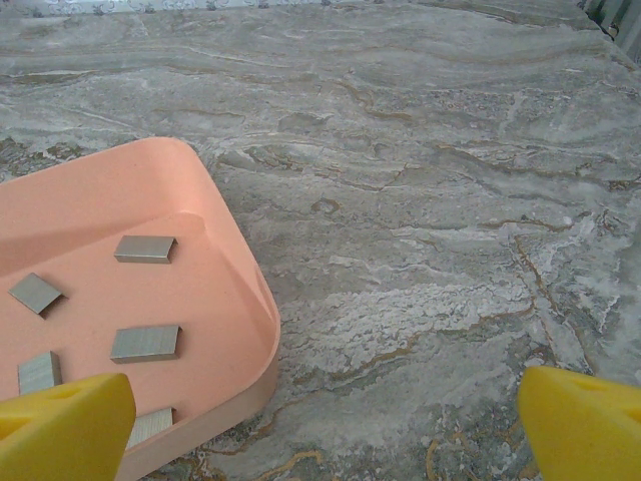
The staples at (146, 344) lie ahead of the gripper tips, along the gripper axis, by 0.055 m.
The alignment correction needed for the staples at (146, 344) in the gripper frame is 0.072 m left and 0.033 m down.
